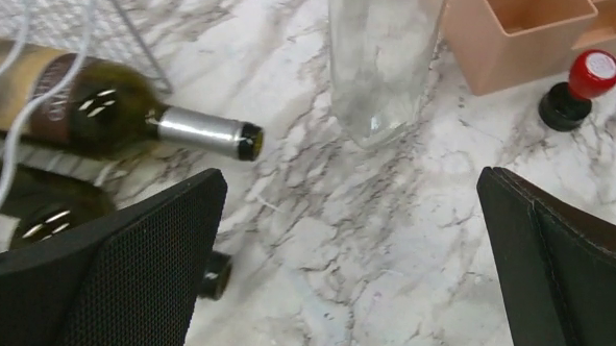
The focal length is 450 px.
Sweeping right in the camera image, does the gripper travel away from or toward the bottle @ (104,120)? away from
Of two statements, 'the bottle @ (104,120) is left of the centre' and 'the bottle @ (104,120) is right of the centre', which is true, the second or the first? the first
